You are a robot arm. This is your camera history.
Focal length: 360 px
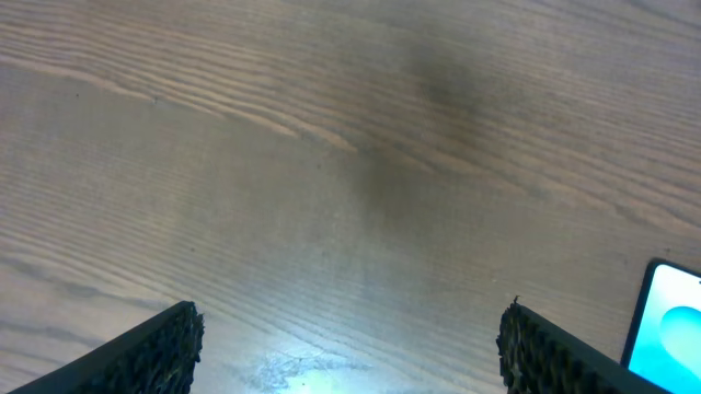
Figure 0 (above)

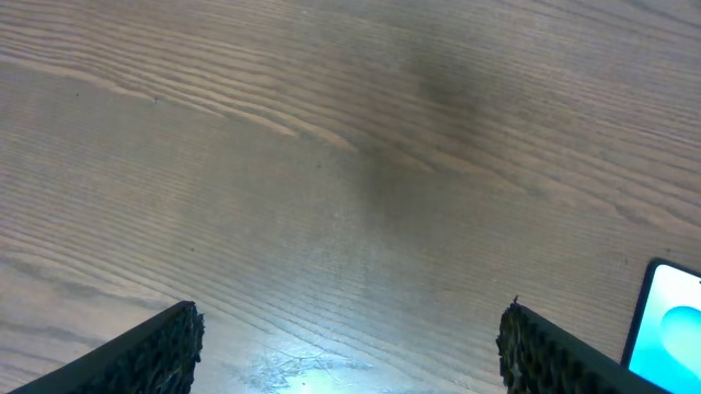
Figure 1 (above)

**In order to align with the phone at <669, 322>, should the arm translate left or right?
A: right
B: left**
A

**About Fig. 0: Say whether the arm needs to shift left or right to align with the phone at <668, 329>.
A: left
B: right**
B

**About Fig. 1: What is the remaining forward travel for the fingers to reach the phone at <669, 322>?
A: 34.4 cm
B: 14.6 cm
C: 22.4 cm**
B

